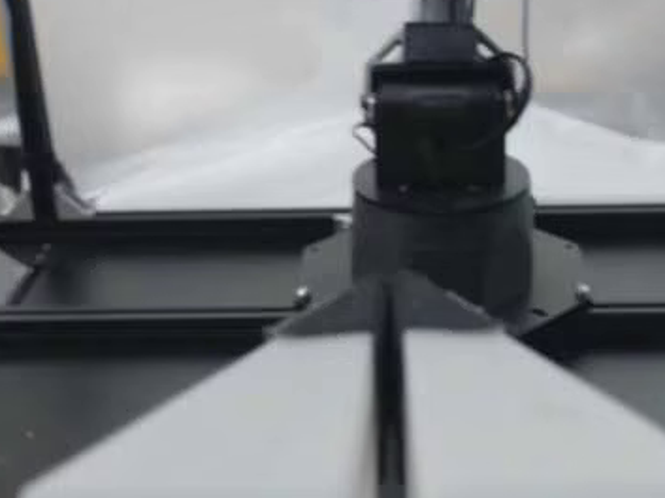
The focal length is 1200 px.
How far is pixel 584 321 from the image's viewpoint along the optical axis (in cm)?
85.9

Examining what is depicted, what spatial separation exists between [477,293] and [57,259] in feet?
1.279

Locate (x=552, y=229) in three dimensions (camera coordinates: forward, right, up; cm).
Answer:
(104.5, 19.2, 1.7)

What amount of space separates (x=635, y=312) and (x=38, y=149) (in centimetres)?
52.6

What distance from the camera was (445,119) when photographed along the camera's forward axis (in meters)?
0.827

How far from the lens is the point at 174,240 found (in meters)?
1.062

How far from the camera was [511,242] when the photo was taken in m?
0.853

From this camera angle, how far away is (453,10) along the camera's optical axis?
2.703 ft

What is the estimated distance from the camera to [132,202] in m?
1.133

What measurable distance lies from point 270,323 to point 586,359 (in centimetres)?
22.8

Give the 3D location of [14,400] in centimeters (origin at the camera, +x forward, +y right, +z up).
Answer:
(80.3, -21.2, -10.1)

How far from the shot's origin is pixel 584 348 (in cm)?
84.2

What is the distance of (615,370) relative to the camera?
31.60 inches

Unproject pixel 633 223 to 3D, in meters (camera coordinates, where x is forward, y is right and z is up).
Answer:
(1.033, 0.261, 0.022)

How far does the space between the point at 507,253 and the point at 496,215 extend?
33 millimetres

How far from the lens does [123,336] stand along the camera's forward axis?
0.877 meters

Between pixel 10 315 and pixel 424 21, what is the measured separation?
0.368m

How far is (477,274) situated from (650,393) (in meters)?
0.148
